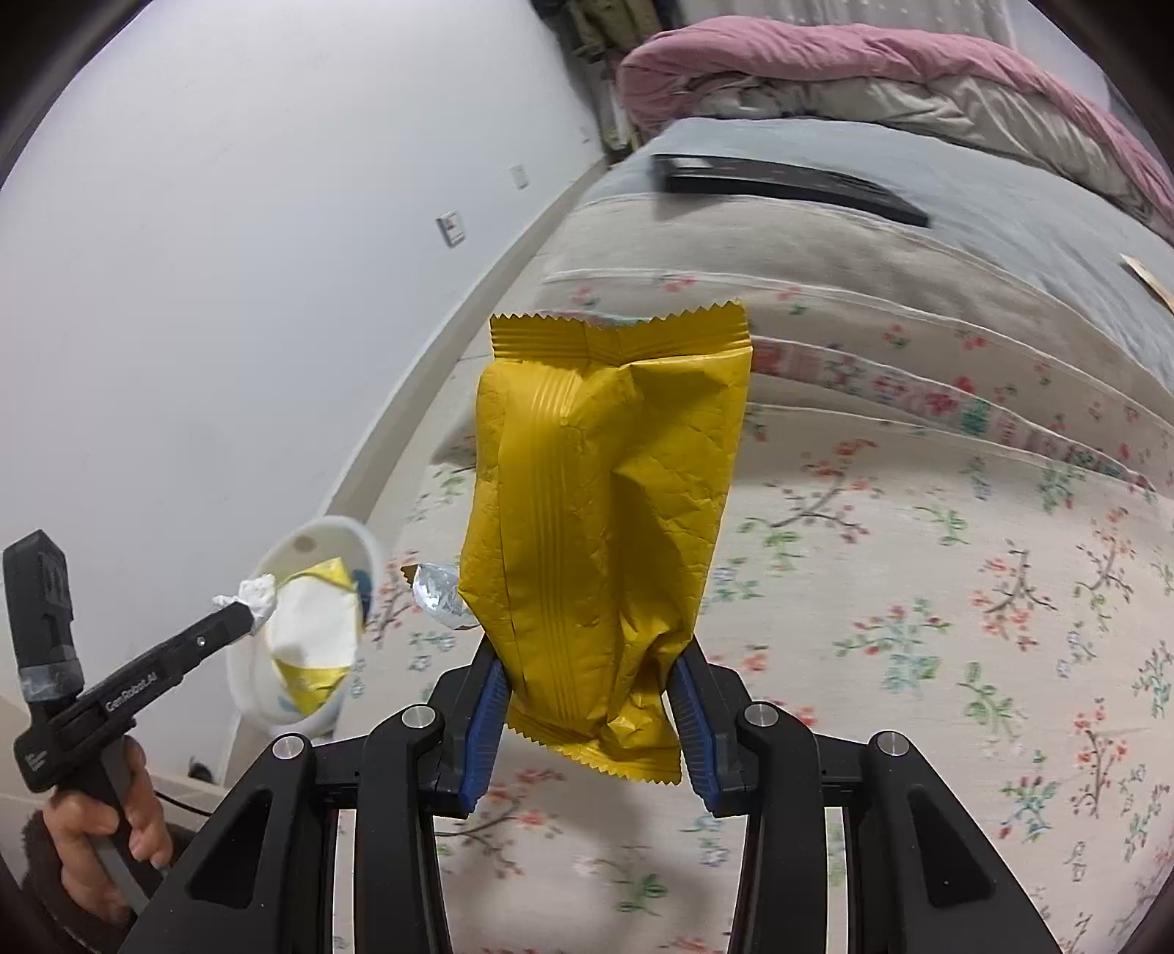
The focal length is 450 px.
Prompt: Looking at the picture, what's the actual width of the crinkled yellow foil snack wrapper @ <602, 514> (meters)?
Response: 0.049 meters

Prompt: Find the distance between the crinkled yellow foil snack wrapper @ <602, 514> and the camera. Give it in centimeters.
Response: 8.5 centimeters

